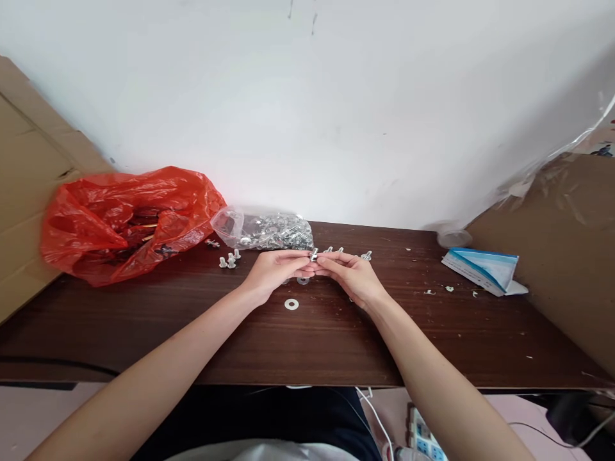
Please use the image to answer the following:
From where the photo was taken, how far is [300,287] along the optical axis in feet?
1.11

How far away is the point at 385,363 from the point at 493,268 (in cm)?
31.8

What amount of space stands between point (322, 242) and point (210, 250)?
22.9 centimetres

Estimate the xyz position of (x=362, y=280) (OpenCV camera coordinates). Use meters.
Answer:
(0.073, 0.090, 0.282)

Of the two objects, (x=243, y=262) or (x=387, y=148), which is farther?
(x=387, y=148)

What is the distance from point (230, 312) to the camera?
0.23 m

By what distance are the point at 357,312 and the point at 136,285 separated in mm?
344

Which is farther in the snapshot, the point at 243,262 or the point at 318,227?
the point at 318,227

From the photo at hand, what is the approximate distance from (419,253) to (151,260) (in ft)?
1.72

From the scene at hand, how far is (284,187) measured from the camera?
1.762 feet

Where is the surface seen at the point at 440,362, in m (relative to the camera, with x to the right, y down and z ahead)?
(0.141, 0.188, 0.227)

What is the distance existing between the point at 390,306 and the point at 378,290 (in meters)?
0.03

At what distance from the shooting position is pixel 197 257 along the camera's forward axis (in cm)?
36.1

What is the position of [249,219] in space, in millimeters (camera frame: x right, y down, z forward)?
(-130, -33, 449)

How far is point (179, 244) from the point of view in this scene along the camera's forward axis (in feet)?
1.09

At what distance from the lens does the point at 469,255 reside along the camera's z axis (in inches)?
16.62

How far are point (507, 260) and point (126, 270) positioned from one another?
24.98 inches

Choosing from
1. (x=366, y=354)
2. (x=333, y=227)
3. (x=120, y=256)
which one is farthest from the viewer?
(x=333, y=227)

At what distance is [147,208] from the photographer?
0.45 meters

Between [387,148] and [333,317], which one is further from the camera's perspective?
[387,148]

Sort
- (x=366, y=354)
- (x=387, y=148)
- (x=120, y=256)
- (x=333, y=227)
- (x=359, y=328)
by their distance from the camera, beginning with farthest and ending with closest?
(x=333, y=227), (x=387, y=148), (x=120, y=256), (x=359, y=328), (x=366, y=354)

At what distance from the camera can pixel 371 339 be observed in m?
0.28

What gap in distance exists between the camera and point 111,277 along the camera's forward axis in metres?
0.28
